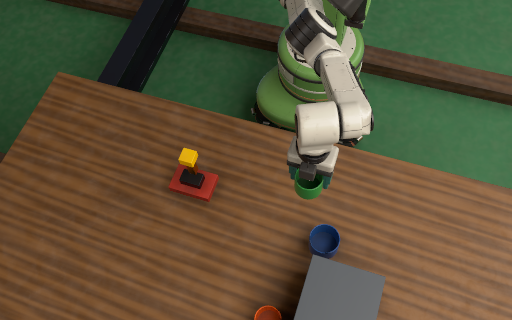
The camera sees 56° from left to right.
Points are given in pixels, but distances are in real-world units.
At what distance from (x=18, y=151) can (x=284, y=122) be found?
1.16 metres

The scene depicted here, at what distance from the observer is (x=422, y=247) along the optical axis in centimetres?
146.5

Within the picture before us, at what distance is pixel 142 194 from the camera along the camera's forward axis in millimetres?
1605

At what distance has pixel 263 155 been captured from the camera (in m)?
1.64

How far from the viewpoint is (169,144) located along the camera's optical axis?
66.32 inches

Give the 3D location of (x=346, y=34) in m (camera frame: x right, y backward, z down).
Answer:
(0.411, -2.209, -0.570)

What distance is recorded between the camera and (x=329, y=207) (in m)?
1.54

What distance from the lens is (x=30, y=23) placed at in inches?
120.11

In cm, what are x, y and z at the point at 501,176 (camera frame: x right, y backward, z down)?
(120.3, -238.4, 8.1)

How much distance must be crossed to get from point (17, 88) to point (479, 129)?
2569mm

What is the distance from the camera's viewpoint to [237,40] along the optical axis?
283.9cm

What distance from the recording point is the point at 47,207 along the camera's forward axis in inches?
63.21

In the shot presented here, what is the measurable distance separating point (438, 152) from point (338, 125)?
1804 mm

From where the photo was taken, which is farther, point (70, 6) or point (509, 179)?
point (70, 6)

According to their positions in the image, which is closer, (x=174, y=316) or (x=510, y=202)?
(x=174, y=316)

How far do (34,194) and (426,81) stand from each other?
6.555ft

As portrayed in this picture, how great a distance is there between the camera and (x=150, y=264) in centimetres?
149.5

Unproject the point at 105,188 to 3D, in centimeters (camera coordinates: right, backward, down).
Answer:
(-50.2, -162.3, 9.5)

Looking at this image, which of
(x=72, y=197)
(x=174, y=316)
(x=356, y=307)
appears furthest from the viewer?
(x=72, y=197)

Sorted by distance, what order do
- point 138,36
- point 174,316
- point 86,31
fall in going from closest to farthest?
point 174,316
point 138,36
point 86,31

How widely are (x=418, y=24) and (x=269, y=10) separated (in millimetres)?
886

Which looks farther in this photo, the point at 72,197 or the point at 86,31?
the point at 86,31

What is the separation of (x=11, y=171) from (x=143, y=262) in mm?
594
